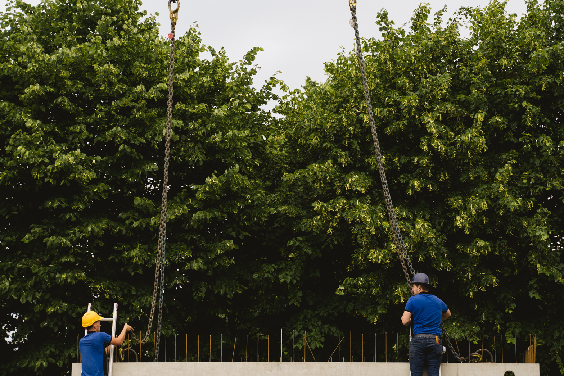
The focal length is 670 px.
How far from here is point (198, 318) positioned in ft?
60.0

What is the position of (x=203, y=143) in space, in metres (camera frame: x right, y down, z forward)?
(-2.00, -1.14, 17.13)

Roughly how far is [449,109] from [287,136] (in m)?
5.34

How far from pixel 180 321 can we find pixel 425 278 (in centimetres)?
1042

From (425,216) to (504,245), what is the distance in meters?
1.96

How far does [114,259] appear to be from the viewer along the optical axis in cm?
1672

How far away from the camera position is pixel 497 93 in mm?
17015

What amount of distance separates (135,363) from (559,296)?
10919 mm

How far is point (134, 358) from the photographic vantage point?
16.7m

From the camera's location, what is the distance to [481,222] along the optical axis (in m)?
15.6

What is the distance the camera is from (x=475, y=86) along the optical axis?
55.8 ft

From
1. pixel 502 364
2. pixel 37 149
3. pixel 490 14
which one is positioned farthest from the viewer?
pixel 490 14

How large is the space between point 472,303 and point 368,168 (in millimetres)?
4230

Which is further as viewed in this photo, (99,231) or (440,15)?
(440,15)

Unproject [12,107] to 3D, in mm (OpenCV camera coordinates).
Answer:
(-6394, -1911, 16127)

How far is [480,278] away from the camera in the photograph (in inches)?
624

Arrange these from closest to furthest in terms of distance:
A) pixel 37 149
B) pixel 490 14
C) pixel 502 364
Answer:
1. pixel 502 364
2. pixel 37 149
3. pixel 490 14

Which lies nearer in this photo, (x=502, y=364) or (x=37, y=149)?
(x=502, y=364)

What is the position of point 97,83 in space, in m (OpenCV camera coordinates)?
(-4.63, -2.63, 16.95)

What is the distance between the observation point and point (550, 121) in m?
16.7

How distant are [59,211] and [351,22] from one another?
9.33 m

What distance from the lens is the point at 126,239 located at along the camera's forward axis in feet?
56.0

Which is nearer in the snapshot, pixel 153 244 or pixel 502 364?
pixel 502 364
